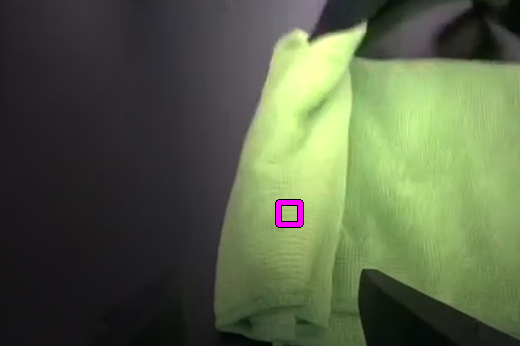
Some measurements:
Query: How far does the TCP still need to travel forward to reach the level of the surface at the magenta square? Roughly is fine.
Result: 4 centimeters
